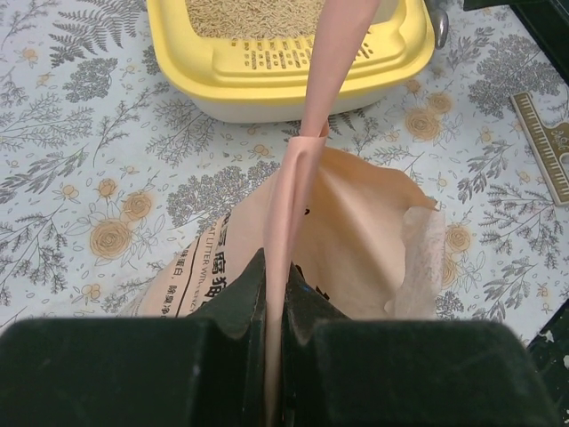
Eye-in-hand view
**Question:** dist pixel (320, 65) to pixel (460, 254)? (in centimeters)
**Answer:** ~32.3 cm

**Question:** What's the camera's distance to pixel (132, 305)? (in centimeters)
**Answer:** ~31.9 cm

**Question:** Tell me: pixel (544, 314) or pixel (320, 65), which is nearer the camera?
**Answer:** Pixel (320, 65)

**Question:** Tell me the distance between the camera and pixel (186, 160). (in centimeters)
**Answer:** ~37.6 cm

**Question:** How far from the camera would you say pixel (441, 310) is? (in centimeters)
**Answer:** ~33.6 cm

**Question:** How far from pixel (187, 230) is pixel (441, 310)? (in centimeters)
**Answer:** ~26.1 cm

**Question:** So how far is pixel (544, 314) from pixel (132, 305)? (in centimeters)
**Answer:** ~40.0 cm

**Question:** From the camera, how far is pixel (460, 254)? (in centimeters)
**Answer:** ~35.8 cm

